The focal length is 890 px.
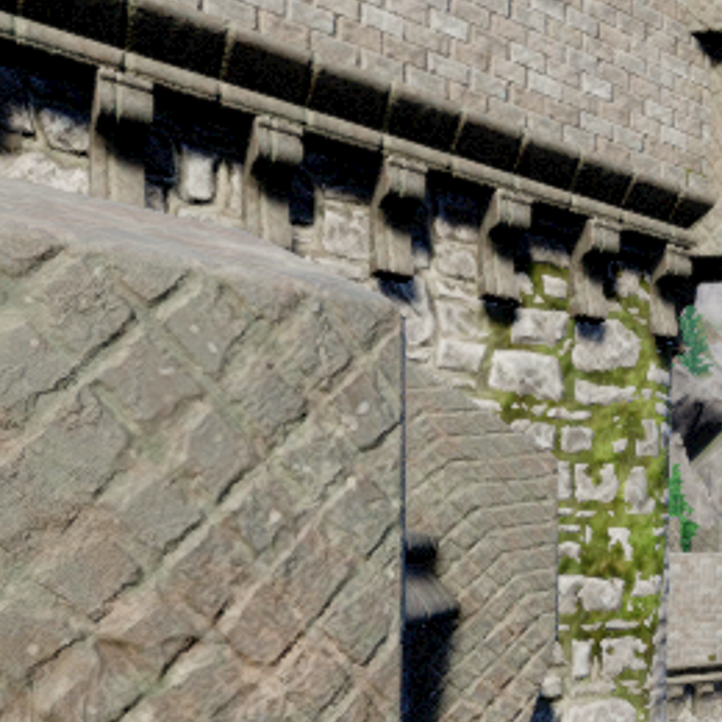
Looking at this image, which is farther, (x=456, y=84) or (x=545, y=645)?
(x=456, y=84)

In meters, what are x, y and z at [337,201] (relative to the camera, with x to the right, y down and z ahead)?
(-0.11, -1.16, 7.46)

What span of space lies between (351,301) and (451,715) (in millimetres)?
3342

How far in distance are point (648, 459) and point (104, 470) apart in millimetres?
7299

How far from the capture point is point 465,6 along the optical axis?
782cm

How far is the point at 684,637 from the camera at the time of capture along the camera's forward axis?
59.4 feet

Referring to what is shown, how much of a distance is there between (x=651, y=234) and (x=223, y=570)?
736cm

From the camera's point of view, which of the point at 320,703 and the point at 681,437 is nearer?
the point at 320,703

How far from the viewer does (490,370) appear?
779cm

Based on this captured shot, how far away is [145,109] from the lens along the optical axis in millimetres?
6615

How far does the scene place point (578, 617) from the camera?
7.74 meters

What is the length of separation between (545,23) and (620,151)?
3.93 ft

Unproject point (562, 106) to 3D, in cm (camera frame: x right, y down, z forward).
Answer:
(179, -212, 811)

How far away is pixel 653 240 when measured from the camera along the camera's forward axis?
856cm

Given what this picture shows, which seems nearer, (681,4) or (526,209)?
(526,209)

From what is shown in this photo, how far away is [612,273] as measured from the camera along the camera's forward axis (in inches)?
337

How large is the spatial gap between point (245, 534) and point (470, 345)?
5867mm

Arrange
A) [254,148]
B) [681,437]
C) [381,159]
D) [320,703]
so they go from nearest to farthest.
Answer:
[320,703] < [254,148] < [381,159] < [681,437]

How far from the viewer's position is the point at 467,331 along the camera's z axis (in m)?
7.76

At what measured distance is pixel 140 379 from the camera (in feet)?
6.60

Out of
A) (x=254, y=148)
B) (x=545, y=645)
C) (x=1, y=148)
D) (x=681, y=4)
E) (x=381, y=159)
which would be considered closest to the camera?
(x=545, y=645)

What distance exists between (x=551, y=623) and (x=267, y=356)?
3.68 meters

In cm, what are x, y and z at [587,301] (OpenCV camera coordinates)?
(209, -53, 820)
